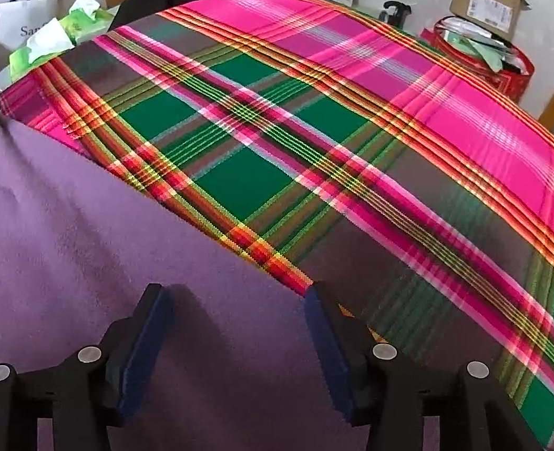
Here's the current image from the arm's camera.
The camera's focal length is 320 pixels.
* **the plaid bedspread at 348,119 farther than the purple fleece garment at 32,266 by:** 0.075 m
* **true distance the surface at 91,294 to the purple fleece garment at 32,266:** 0.037 m
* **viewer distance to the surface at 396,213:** 0.158 m
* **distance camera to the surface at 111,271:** 0.124 m
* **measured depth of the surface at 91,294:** 0.117 m
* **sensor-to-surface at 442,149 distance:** 0.189 m
